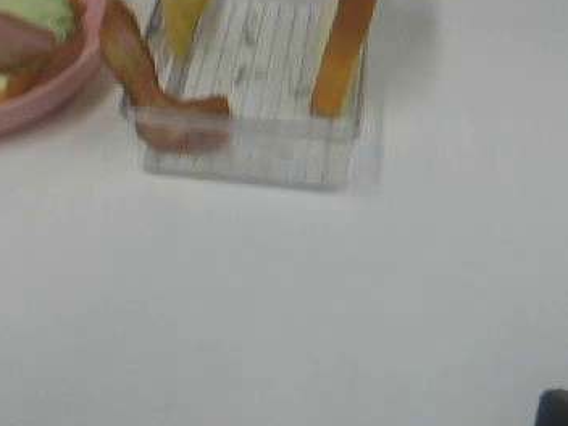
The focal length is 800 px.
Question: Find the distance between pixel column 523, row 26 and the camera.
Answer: 563 mm

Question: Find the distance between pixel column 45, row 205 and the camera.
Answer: 449 mm

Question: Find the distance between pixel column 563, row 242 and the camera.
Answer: 444 mm

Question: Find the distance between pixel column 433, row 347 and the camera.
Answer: 399 mm

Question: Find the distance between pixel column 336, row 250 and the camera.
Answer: 435 mm

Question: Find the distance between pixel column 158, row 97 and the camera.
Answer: 455 mm

